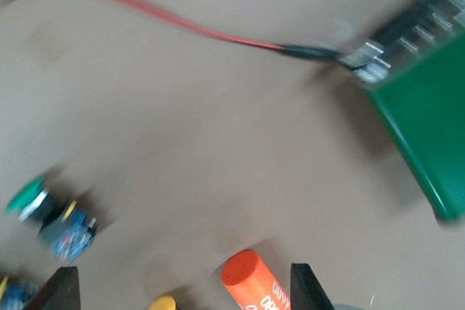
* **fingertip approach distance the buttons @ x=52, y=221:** 6.2 in
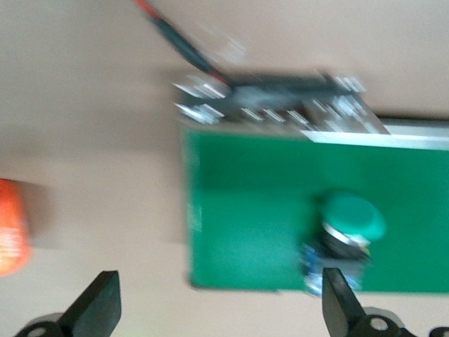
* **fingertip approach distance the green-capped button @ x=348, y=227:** 2.7 in
